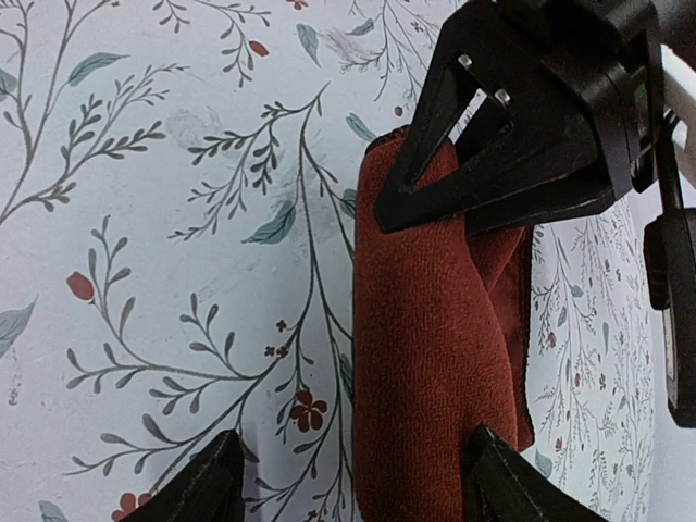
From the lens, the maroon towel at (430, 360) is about 10.6 centimetres away.
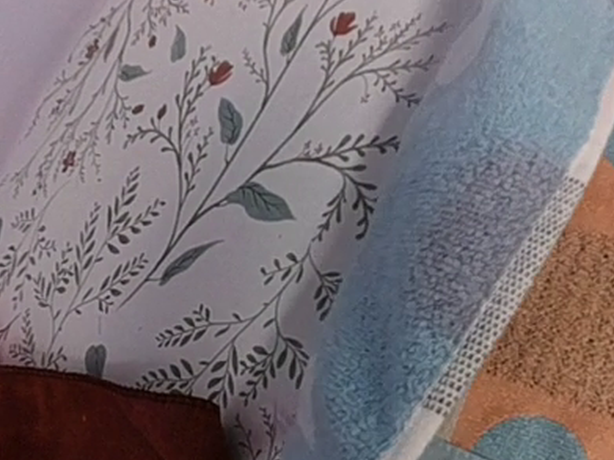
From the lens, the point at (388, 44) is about 23.7 centimetres away.
